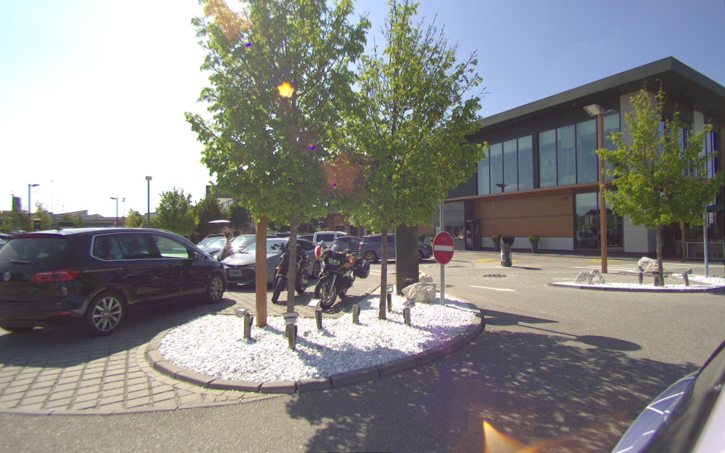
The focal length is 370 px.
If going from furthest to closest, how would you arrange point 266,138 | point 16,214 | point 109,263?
point 16,214, point 109,263, point 266,138

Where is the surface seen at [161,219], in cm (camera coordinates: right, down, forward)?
(-1499, -19, 2868)

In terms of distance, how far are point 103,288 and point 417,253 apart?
18.8ft

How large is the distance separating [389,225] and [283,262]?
11.0 feet

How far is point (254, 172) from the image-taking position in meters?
4.34

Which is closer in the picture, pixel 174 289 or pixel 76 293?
pixel 76 293

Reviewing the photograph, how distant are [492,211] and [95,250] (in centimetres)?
2669

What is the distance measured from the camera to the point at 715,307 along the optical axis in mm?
6877

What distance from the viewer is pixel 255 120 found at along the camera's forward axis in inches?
156

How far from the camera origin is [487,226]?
93.8ft

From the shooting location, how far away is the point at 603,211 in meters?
13.7

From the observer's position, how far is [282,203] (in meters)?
4.31

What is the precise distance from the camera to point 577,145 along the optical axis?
22.9 meters

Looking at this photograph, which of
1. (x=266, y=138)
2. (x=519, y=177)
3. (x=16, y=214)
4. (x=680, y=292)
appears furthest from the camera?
(x=16, y=214)

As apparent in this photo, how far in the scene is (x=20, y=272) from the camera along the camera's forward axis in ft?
16.3

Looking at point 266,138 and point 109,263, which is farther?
point 109,263

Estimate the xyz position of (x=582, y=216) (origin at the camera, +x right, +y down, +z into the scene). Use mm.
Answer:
(13370, -334, 22262)

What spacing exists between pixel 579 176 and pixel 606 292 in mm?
16552

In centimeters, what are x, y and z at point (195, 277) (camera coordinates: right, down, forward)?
(-324, 107, 749)

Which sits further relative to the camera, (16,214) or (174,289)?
(16,214)

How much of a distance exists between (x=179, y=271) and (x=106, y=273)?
1.48 meters

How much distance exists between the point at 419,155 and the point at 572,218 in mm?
22201

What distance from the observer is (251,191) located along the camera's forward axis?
4.62m
